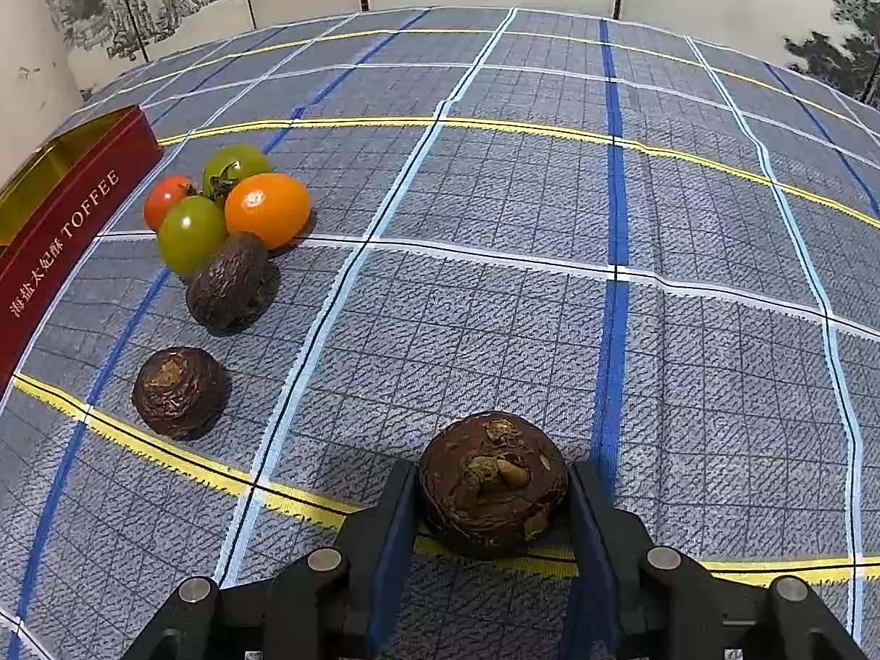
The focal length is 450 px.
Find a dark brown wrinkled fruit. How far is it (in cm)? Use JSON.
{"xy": [494, 482], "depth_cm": 10.3}
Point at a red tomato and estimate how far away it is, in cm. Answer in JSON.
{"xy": [168, 191], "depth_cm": 17.4}
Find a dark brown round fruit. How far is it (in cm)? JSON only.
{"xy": [224, 290], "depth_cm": 13.8}
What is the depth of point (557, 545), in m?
0.116
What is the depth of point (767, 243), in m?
0.184
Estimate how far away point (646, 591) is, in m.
0.069
